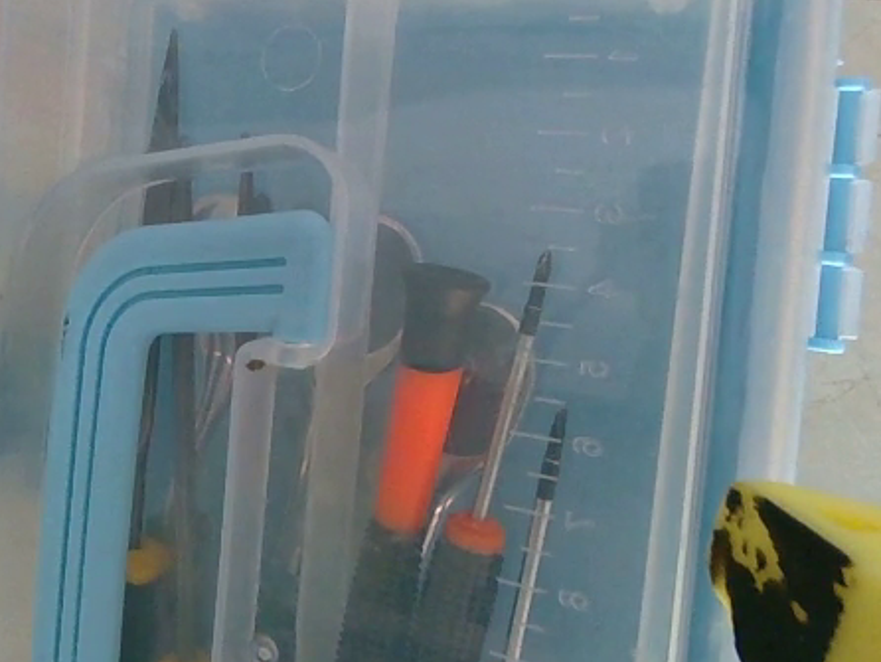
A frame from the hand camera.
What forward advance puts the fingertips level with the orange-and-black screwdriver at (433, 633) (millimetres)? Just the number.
24
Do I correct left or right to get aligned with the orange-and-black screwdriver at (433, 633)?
right
